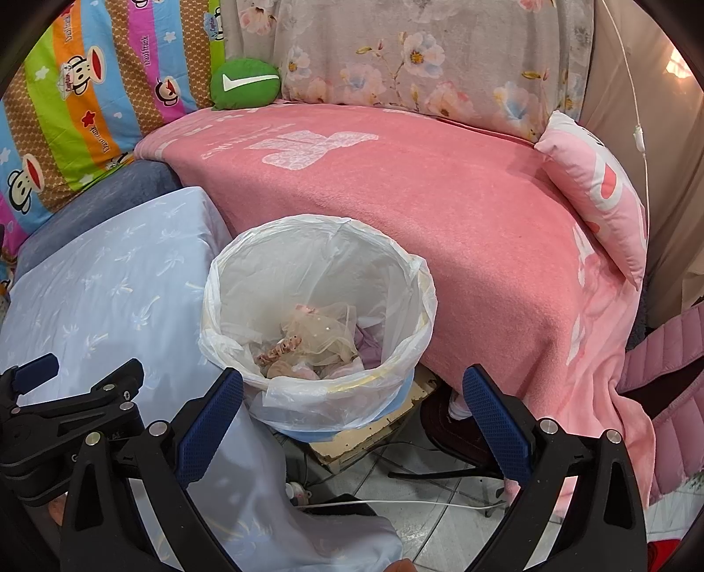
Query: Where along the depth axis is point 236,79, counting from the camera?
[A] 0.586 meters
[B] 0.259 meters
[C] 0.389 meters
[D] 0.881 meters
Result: D
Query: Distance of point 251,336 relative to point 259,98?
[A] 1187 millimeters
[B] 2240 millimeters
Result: A
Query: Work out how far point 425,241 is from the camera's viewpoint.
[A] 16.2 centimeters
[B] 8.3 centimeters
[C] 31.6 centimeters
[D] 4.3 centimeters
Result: C
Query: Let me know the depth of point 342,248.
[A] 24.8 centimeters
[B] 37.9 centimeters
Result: B
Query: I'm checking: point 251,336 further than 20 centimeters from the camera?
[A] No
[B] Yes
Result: B
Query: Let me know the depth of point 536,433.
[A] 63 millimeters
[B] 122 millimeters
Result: A
